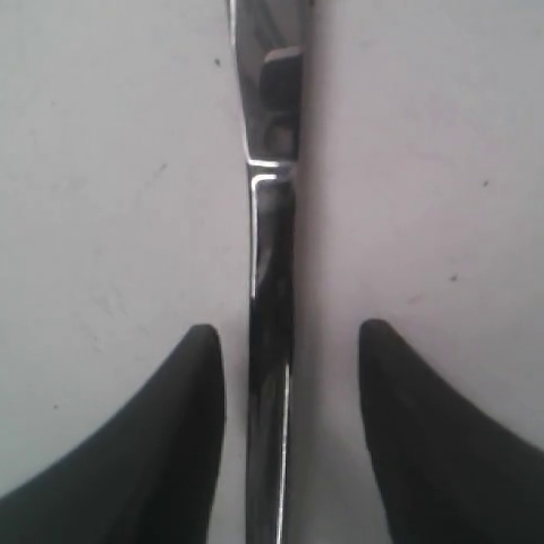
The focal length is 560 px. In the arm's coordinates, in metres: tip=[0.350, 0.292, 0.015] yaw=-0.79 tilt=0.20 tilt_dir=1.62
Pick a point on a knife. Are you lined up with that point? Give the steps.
Knife: pixel (271, 227)
Spot straight below the gripper: (279, 386)
Offset right in the image ~ -0.002 m
Offset up in the image ~ 0.035 m
Image right, in the arm's axes = (cos(yaw), sin(yaw)) = (cos(-0.79), sin(-0.79)) = (0.704, -0.710)
Image up, in the arm's axes = (-sin(yaw), cos(yaw)) = (0.710, 0.704)
Move = offset right * image right + offset up * image up = -0.002 * (0.704, -0.710) + 0.035 * (0.710, 0.704) = (0.023, 0.026) m
New position = tip + move = (0.350, 0.292) + (0.023, 0.026) = (0.373, 0.318) m
Distance to move = sqrt(0.023**2 + 0.026**2) = 0.035 m
Lined up (within 0.02 m)? 0.035 >= 0.02, so no
